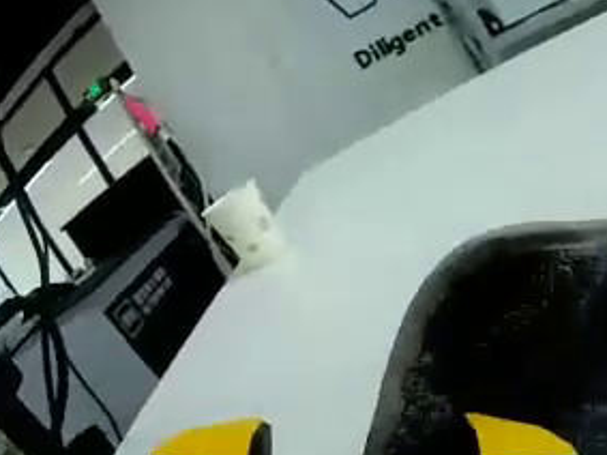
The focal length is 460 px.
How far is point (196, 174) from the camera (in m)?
2.391
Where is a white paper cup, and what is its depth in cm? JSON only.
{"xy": [247, 224], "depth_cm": 48.4}
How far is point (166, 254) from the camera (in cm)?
225.9
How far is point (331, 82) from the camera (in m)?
2.468
